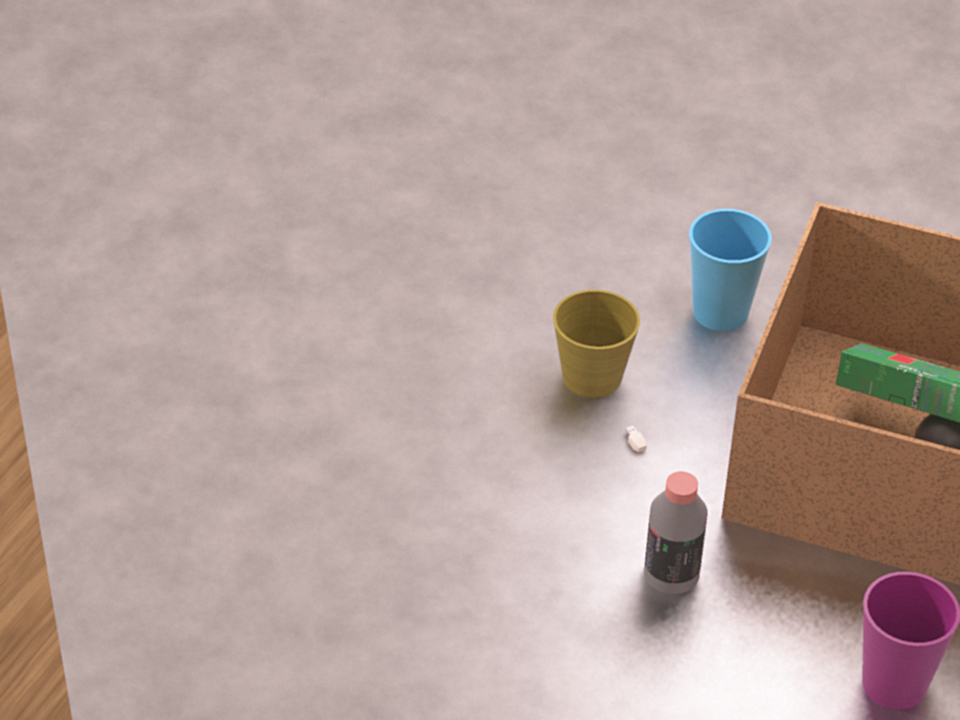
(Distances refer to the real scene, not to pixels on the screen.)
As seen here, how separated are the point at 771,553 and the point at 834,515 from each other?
7.4cm

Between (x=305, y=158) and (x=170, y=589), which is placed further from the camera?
(x=305, y=158)

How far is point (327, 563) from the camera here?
2.229m

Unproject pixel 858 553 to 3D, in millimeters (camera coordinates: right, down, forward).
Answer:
(366, 187, 2246)

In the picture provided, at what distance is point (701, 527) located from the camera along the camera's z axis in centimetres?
215.8

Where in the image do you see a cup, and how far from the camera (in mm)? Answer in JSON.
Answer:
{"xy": [910, 621], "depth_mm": 2124}

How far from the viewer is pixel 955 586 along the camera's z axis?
2.224 m

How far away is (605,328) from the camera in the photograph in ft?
7.927

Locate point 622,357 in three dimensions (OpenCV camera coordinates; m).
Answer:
(0.145, -0.003, 2.359)

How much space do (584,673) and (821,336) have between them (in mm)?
526

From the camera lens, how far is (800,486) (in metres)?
2.213

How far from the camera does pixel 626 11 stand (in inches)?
113.76

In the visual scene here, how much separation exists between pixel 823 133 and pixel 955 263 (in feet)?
1.359

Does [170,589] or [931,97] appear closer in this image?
[170,589]

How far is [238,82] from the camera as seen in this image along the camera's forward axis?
9.087ft

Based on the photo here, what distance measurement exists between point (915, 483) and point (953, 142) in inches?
26.92

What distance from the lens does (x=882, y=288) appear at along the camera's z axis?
2406 mm

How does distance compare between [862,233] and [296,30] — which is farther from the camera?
[296,30]
